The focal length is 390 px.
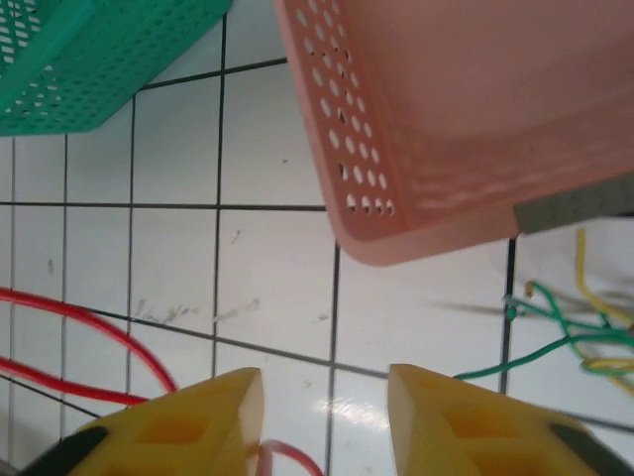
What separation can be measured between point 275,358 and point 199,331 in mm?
72

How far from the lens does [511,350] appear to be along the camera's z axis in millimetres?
204

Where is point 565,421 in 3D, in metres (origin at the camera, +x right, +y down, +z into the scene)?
(0.041, 0.030, 0.064)

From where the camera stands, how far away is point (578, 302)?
190mm

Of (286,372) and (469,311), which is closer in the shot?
(469,311)

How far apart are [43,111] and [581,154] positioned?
0.349 metres

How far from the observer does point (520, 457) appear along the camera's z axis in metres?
0.057

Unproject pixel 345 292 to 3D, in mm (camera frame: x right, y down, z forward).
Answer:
(18, 31, 247)

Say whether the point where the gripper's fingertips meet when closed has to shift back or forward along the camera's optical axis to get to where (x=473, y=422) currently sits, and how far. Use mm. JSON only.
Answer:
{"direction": "back", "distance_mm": 23}

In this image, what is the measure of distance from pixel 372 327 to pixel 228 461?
0.592 feet

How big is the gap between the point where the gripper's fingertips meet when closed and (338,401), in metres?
0.172

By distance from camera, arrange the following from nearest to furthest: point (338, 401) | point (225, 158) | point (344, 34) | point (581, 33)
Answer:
point (581, 33) < point (344, 34) < point (338, 401) < point (225, 158)

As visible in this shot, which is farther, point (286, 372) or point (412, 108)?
point (286, 372)

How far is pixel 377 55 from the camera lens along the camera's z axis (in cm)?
23.1

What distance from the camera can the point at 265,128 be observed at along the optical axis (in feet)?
0.895

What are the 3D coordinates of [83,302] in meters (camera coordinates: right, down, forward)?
(-0.225, 0.059, 0.375)

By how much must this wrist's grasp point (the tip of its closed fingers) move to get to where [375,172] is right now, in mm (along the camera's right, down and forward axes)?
(29, -71, 112)

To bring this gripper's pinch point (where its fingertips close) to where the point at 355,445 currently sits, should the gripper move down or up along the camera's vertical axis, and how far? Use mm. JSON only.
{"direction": "down", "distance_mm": 94}

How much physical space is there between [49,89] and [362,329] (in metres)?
0.264

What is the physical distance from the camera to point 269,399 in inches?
10.85

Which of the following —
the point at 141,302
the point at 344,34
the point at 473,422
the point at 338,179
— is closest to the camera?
the point at 473,422

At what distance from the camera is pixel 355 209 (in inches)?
6.68

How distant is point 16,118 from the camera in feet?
0.915

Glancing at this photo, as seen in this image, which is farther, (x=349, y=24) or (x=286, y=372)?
(x=286, y=372)

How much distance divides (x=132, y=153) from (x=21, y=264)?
0.214 meters

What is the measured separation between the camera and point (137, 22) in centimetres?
24.5

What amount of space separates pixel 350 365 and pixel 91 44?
0.258m
